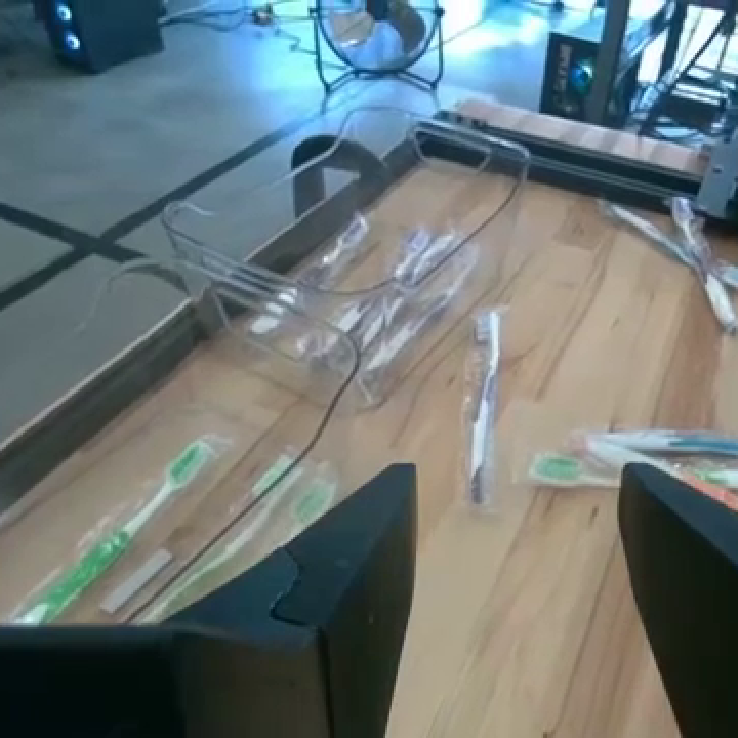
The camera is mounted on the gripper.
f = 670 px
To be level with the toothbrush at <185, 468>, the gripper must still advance 25.4 cm.
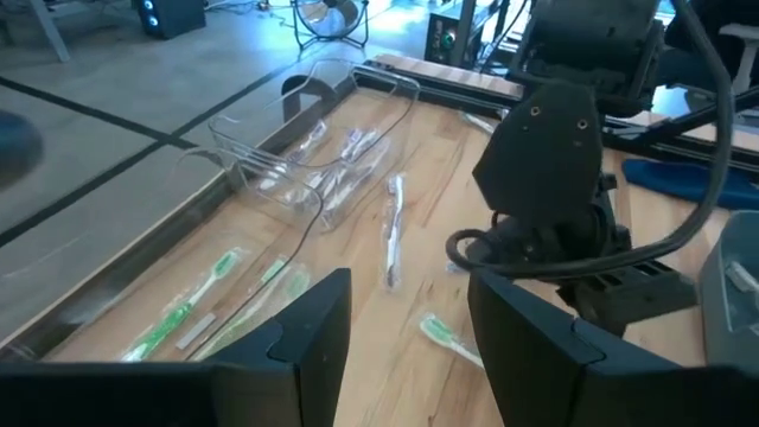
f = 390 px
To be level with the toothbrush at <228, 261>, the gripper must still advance 26.3 cm.
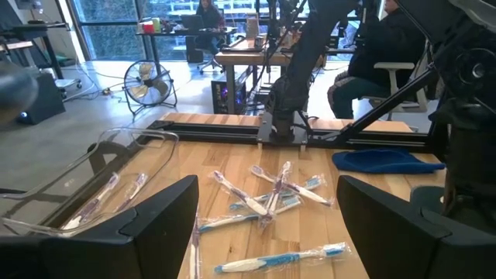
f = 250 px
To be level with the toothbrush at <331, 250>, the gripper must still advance 18.8 cm.
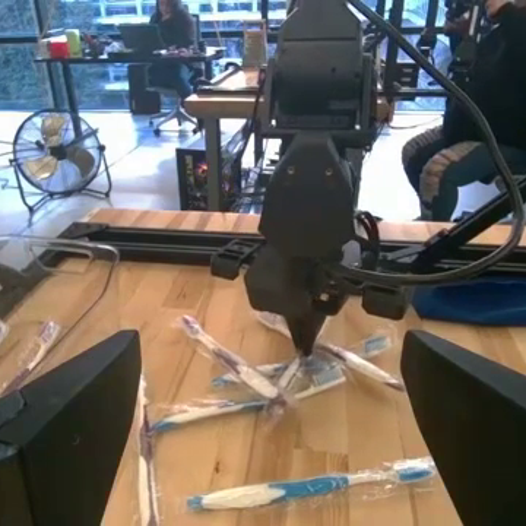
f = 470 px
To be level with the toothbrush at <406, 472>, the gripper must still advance 18.6 cm.
